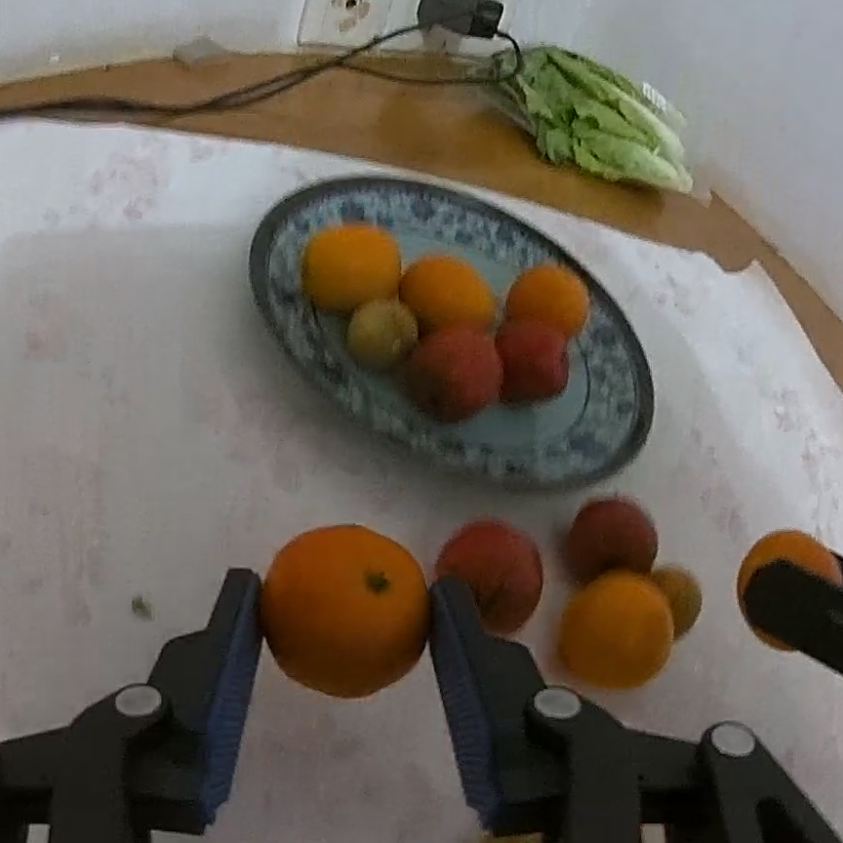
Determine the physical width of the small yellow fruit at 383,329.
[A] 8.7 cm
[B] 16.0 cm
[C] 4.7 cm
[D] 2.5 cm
D
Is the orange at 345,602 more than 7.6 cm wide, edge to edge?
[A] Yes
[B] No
B
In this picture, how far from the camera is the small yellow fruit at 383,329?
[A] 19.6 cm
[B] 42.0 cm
A
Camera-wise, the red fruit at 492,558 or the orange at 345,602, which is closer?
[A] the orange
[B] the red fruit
A
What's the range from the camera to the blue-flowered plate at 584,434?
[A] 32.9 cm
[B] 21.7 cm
B
